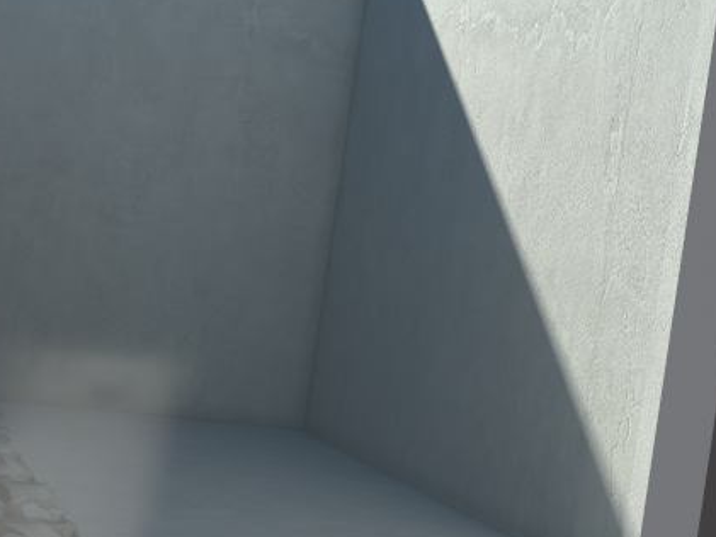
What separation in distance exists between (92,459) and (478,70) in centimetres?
52

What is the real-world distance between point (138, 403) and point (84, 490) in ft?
0.30

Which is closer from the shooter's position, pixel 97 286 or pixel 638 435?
pixel 97 286

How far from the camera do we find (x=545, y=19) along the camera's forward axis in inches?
58.4

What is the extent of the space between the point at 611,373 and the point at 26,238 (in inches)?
23.8

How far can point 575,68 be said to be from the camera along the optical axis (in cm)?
150

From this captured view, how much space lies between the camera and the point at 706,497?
4.74ft

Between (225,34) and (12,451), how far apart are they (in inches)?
16.5

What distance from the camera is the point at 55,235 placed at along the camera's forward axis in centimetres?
133

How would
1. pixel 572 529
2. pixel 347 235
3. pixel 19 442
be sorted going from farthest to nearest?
pixel 572 529 → pixel 347 235 → pixel 19 442

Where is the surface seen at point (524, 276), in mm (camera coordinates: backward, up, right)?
(-1494, -8, 166)

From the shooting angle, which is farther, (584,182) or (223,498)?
(584,182)

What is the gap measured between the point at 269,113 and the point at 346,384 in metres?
0.27

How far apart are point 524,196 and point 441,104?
126mm

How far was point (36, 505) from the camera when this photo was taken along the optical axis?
1.34 m

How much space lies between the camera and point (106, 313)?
4.43 feet

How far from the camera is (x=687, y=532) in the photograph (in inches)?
57.5

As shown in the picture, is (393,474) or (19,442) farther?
(393,474)

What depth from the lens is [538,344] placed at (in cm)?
150

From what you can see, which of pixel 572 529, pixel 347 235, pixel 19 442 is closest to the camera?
pixel 19 442

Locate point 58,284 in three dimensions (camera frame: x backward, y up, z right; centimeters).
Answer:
(-134, -1, -27)

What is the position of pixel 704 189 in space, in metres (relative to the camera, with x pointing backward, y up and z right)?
(-1.51, 0.08, 0.35)

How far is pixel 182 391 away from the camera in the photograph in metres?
1.38
